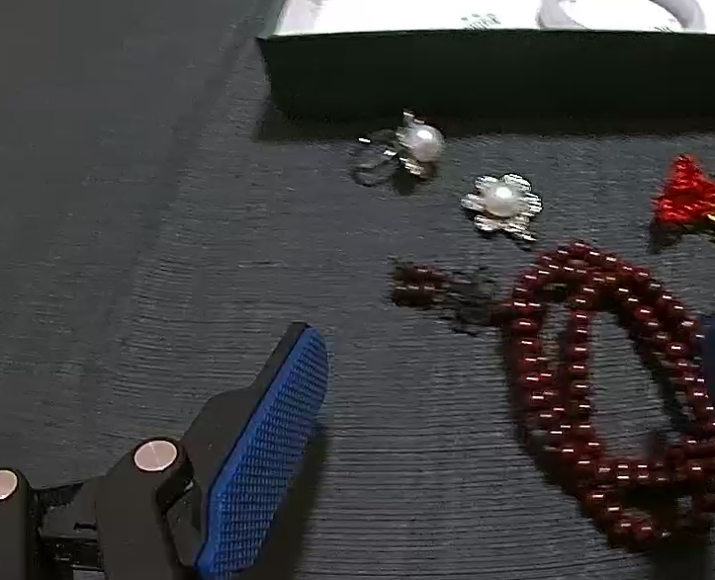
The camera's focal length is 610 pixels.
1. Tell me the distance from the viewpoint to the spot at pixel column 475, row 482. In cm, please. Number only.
13.5
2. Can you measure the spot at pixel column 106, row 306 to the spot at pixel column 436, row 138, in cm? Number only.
11.6
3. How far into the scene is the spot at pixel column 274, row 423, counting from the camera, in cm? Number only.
10.0
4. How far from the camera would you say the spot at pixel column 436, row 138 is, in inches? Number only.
7.1
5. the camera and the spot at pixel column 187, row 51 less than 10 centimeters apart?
No
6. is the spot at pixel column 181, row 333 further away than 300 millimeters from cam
No
